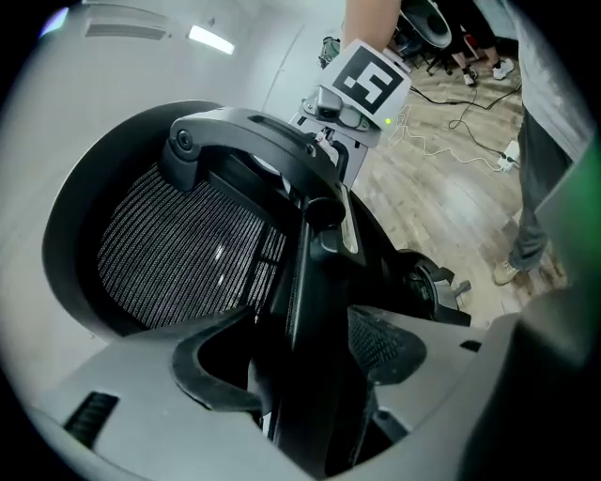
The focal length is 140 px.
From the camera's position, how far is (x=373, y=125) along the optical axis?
0.143 metres

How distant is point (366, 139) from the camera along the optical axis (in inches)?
6.17

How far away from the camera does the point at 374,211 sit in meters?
1.919

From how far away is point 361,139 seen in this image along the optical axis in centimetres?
15.7

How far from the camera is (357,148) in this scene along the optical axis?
0.543 ft

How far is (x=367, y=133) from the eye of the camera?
0.499 ft

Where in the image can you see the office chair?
(178, 254)
